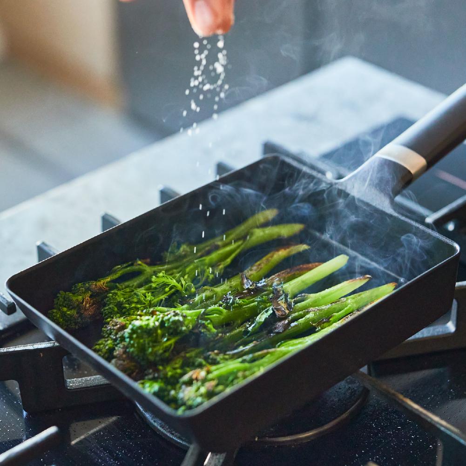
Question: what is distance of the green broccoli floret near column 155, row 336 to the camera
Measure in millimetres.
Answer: 456 mm

